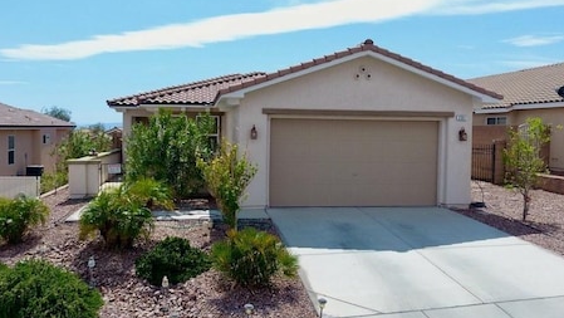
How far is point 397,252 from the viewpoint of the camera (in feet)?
31.1

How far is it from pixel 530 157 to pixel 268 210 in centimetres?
706

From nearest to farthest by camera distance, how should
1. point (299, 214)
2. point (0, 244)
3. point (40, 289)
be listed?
point (40, 289)
point (0, 244)
point (299, 214)

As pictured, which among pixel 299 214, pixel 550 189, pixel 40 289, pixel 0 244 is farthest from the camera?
pixel 550 189

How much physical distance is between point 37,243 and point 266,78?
6.72 meters

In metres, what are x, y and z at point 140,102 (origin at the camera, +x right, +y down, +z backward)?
(-5.00, -1.99, -15.84)

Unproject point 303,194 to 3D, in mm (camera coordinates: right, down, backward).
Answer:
(608, 1009, -13324)

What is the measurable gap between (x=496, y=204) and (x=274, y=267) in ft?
32.4

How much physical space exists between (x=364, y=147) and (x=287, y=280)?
6.51 meters

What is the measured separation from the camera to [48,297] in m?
6.50

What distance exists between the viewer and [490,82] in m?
29.5

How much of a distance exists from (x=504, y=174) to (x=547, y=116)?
436cm

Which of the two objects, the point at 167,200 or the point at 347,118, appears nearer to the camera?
the point at 167,200

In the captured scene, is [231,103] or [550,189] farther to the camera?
[550,189]

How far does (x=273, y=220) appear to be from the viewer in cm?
1161

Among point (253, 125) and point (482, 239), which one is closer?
point (482, 239)

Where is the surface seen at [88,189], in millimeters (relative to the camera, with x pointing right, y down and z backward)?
(-6230, 969, -14520)

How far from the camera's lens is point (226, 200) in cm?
962

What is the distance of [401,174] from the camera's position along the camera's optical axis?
13.7 metres

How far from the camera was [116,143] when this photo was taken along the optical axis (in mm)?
23292

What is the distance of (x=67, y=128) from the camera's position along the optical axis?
30.0 meters

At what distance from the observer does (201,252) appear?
8.79m

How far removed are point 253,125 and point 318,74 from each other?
2289 millimetres
